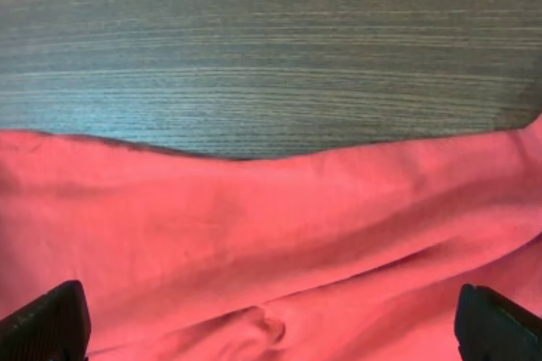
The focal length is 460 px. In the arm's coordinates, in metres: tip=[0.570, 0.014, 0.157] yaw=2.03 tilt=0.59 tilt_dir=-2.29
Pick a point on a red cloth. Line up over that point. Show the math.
Red cloth: at (273, 271)
Spot straight below the gripper: (357, 232)
Error right in the picture ≈ -0.048 m
Error up in the picture ≈ -0.024 m
Picture right, in the arm's axes = (cos(yaw), sin(yaw)) = (cos(2.03), sin(2.03)) = (-0.443, 0.896)
Picture up, in the arm's axes = (-sin(yaw), cos(yaw)) = (-0.896, -0.443)
Move = error right × picture right + error up × picture up = -0.048 × (-0.443, 0.896) + (-0.024) × (-0.896, -0.443) = (0.043, -0.032) m
Goal = tip + move = (0.570, 0.014) + (0.043, -0.032) = (0.613, -0.018) m
Distance to move = √(0.043² + (-0.032)²) = 0.054 m
Lined up before the move (within 0.02 m)? 0.054 ≥ 0.02, so no
